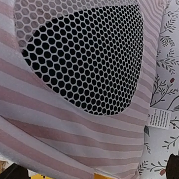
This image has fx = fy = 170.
Looking at this photo, what's the depth of the point at column 10, row 17?
[a] 85 mm
[b] 39 mm
[c] 18 mm
[d] 8 mm
a
Can you tell how far the small white label at column 159, row 117 is from the camera?
[a] 252 mm
[b] 374 mm
a
Given the point at column 160, row 156 and the point at column 169, row 53, return the one farther from the camera.
[a] the point at column 160, row 156
[b] the point at column 169, row 53
b
Please tell me the depth of the point at column 167, row 153 as seen from the camera.
[a] 113 mm
[b] 226 mm
b
What's the as-the-crow-flies distance from the point at column 161, row 153 to the small white label at column 159, row 117?
[a] 58 mm
[b] 116 mm
[c] 233 mm
[d] 29 mm
a
distance from the point at column 10, row 17 to the point at column 20, row 89?
[a] 20 mm
[b] 42 mm
b
